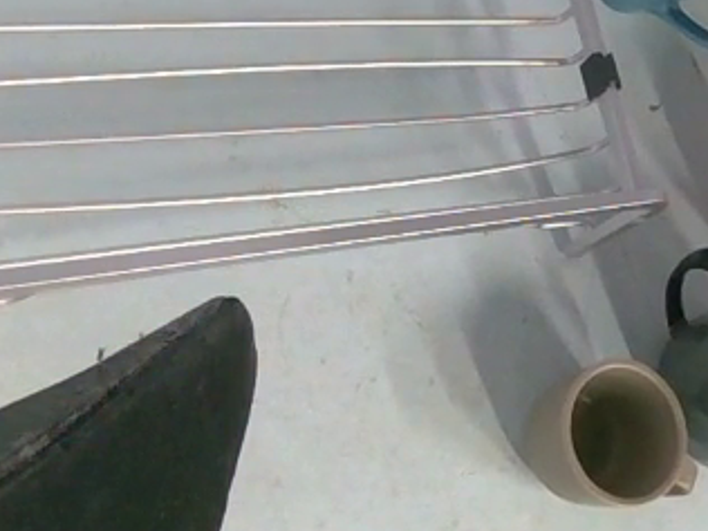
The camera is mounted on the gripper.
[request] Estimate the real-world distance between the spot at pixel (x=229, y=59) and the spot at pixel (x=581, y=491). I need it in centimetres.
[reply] That's roughly 25.9 cm.
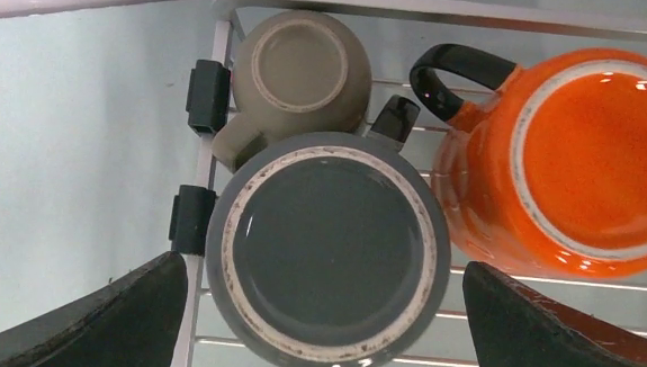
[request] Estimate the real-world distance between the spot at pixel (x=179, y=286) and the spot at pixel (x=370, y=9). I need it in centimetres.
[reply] That's roughly 14.1 cm.
